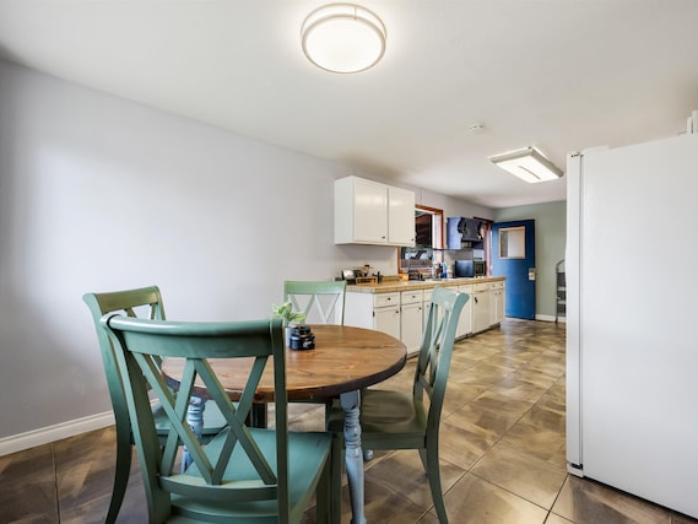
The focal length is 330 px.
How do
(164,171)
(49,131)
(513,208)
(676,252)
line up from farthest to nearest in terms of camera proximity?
1. (513,208)
2. (164,171)
3. (49,131)
4. (676,252)

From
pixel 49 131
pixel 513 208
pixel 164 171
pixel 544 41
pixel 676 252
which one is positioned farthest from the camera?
pixel 513 208

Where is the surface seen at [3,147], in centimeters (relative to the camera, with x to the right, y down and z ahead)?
(-207, -68, 201)

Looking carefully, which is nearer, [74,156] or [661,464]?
[661,464]

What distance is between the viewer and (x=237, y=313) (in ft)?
9.91

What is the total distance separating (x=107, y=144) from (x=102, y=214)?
0.50 meters

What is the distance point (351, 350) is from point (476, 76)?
186 cm

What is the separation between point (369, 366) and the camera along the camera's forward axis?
1.28 metres

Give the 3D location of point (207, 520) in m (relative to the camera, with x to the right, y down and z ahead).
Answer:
(-0.38, 0.70, 0.89)

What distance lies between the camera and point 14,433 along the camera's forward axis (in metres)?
2.04

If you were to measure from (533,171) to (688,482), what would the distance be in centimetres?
319

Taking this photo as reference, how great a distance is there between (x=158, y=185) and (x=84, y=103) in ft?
2.18

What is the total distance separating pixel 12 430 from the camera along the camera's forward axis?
2034 mm

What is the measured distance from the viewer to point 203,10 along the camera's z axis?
1.58 metres

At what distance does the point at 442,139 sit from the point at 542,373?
2.59m

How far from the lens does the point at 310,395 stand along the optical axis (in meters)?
1.05

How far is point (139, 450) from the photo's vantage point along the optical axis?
2.85 ft

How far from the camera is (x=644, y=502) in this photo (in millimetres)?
1542

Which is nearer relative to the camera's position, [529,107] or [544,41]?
[544,41]

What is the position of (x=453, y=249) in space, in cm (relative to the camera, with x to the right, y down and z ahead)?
(188, -22, 586)

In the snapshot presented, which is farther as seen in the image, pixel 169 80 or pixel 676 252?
pixel 169 80

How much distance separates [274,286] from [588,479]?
2.71m

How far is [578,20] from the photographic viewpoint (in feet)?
5.18
